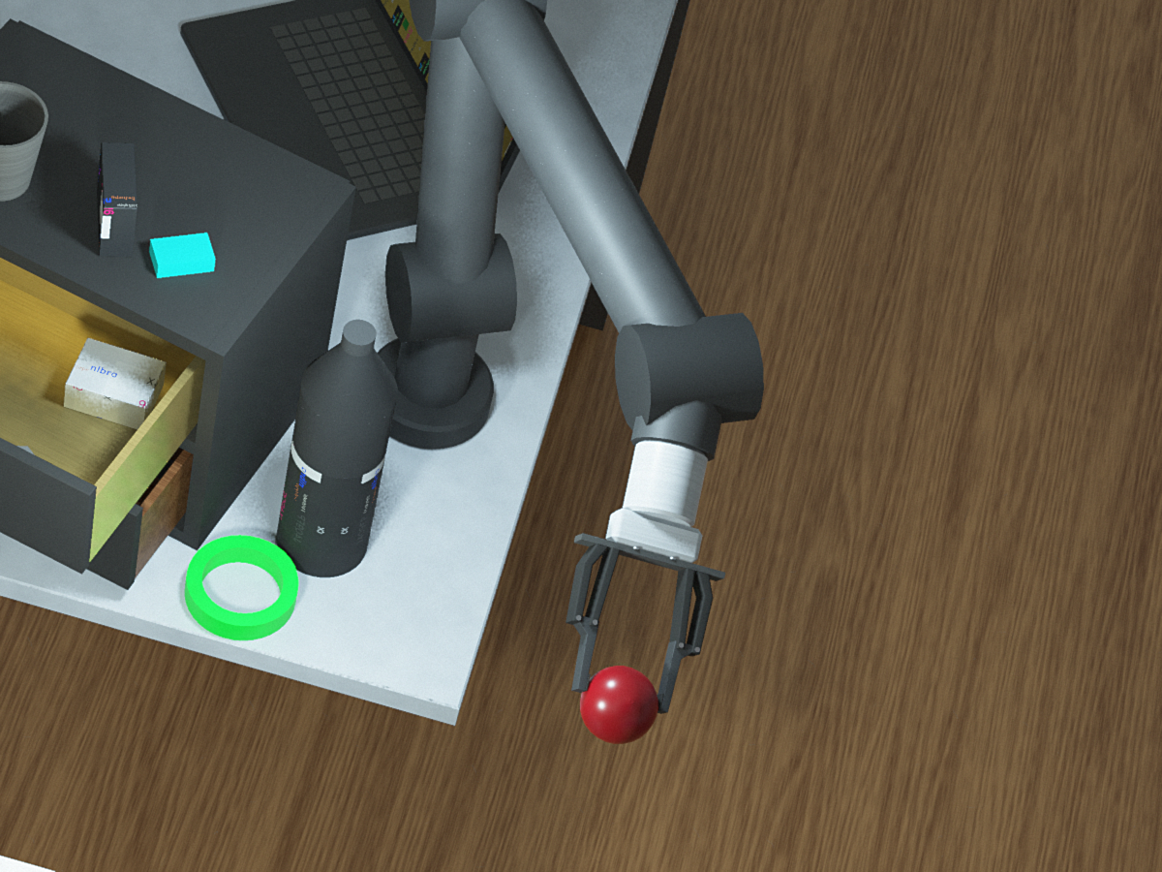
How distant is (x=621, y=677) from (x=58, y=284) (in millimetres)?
633

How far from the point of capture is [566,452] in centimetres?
446.9

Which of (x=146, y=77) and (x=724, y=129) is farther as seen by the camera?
(x=724, y=129)

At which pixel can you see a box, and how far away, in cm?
(114,384), 323.8 cm

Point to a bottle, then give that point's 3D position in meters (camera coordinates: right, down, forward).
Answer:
(337, 455), at (-0.221, 0.018, 3.234)

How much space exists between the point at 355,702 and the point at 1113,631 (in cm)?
96.4

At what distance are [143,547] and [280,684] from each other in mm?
901

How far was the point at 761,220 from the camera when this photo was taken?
4.774 m

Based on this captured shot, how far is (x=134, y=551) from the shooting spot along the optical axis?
3267mm

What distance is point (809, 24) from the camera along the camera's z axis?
502.6 cm

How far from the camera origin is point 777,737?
13.943 feet

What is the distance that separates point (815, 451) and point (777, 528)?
0.462 ft

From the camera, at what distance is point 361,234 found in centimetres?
365.0

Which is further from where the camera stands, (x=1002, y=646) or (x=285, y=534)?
(x=1002, y=646)

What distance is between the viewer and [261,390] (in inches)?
130.90

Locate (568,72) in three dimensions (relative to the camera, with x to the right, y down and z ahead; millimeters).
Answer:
(-11, -322, 3154)

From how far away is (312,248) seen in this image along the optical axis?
10.695 ft

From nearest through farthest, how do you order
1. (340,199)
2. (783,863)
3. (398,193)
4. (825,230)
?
(340,199), (398,193), (783,863), (825,230)

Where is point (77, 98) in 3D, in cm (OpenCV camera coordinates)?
(-46.9, -31.4, 331.6)
